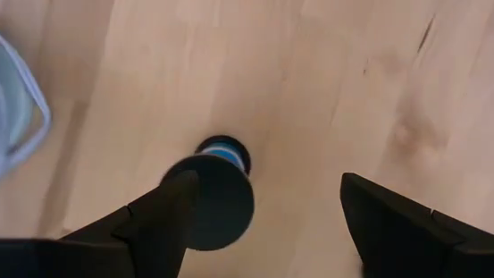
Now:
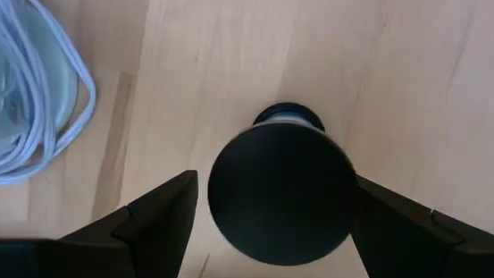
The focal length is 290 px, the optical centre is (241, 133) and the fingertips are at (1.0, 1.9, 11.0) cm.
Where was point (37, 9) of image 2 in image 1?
[4, 46]
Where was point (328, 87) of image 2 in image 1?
[249, 122]
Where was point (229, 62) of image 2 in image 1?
[170, 99]
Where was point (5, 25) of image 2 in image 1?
out of view
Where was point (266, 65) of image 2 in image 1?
[201, 103]
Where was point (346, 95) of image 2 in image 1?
[261, 128]
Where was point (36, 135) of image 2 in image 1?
out of view
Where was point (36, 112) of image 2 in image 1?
out of view
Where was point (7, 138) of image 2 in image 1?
out of view
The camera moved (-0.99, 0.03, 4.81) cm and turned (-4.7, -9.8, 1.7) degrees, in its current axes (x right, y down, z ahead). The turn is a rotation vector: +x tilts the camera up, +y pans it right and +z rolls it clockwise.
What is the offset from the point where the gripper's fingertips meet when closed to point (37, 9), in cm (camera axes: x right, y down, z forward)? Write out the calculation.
Match in image 1: (4, 46)
Lens distortion: small
With the camera's turn undone = (4, 46) rotated by (4.7, 9.8, -1.7) degrees = (70, 37)
Shift in x = 70 - 37 = 33 px
Pixels from centre = 70 - 241 = -171 px
Depth = (focal length · move right - pixels from centre · move ahead) / shift = (290 · (-0.99) - (-171) · 4.81) / 33 = (-287.1 - (-822.51)) / 33 = 535.41 / 33 = 16.2 cm
Right of the camera = (x - centre x) · depth / focal length = (37 - 241) · 16.2 / 290 = -11.4 cm
Down from the camera = (y - centre y) · depth / focal length = (9 - 133) · 16.2 / 290 = -6.9 cm
Offset = (right, down, depth) - fingertips = (-11.4, -6.9, 16.2) - (1.0, 1.9, 11.0) = (-12.4, -8.8, 5.2) cm
Would closing now pinch that exact spot? no
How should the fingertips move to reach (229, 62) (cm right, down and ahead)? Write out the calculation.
Match in image 1: (170, 99)
Lens distortion: small, but the shift is too small to rely on once the turn is undone
Depth by eye ≈ 18.2 cm
Right of the camera = (x - centre x) · depth / focal length = (229 - 241) · 18.2 / 290 = -0.8 cm
Down from the camera = (y - centre y) · depth / focal length = (62 - 133) · 18.2 / 290 = -4.5 cm
Offset = (right, down, depth) - fingertips = (-0.8, -4.5, 18.2) - (1.0, 1.9, 11.0) = (-1.8, -6.4, 7.2) cm
Would closing now pinch that exact spot? no
